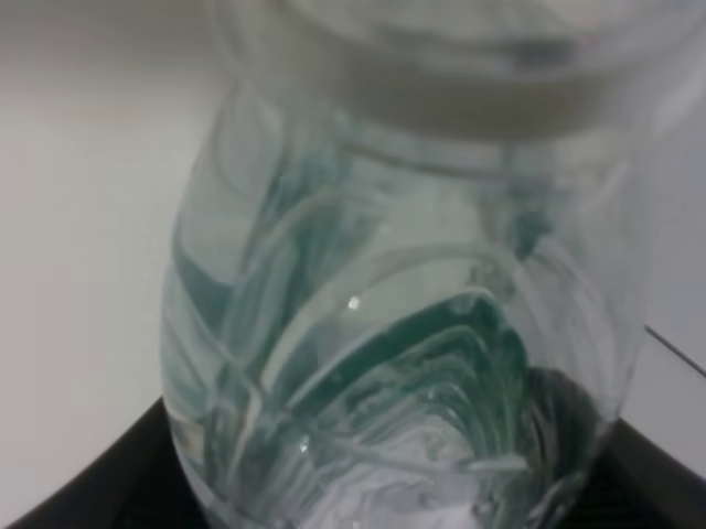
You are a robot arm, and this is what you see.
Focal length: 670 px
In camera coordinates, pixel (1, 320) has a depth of 23.1 cm.
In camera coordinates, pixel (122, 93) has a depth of 21.6 cm.
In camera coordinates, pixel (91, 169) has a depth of 22.2 cm.
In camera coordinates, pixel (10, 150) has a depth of 20.2 cm.
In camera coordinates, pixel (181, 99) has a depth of 23.0 cm.
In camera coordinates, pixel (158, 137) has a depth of 23.2 cm.
